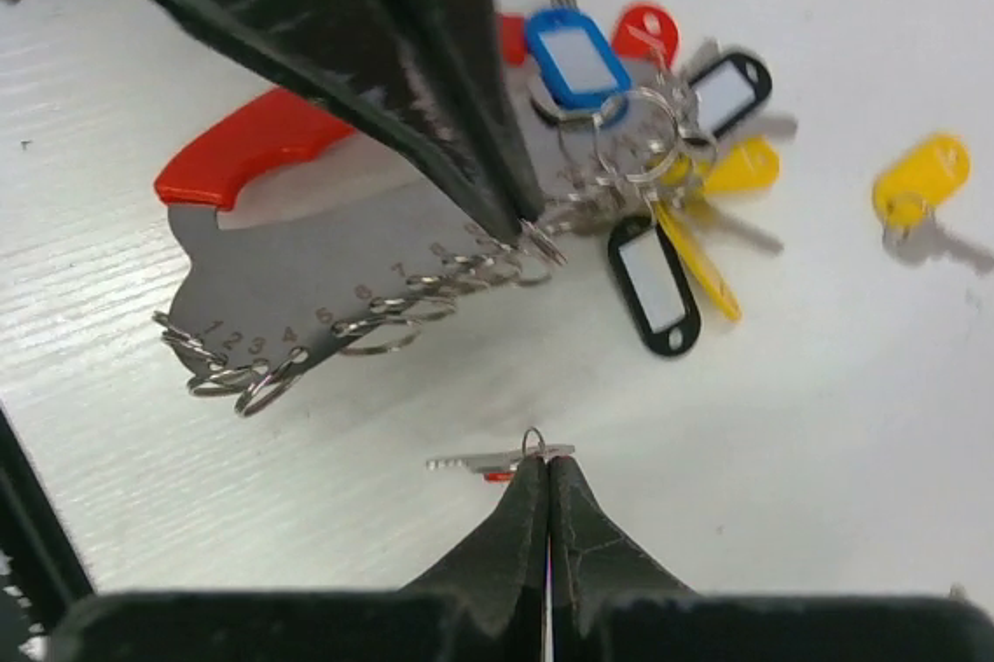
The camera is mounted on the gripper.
If pixels are streamed from the bottom row upward, does the red tag near 647,32 arrive before the yellow-tagged key near 933,170?
a: yes b: no
b: no
If a robot asked for the item further left, in the camera's view, chose wrongly, which did it take, the red tag near 647,32 or the yellow-tagged key near 933,170?
a: the yellow-tagged key b: the red tag
a: the yellow-tagged key
If someone said the yellow-tagged key near 933,170 is to the right of the red tag near 647,32 in this photo, would they be wrong?
a: no b: yes
a: no
Scanning this photo from top to bottom, which of the yellow-tagged key near 933,170 or the red tag near 647,32 do you reach last?
a: the yellow-tagged key b: the red tag
a: the yellow-tagged key
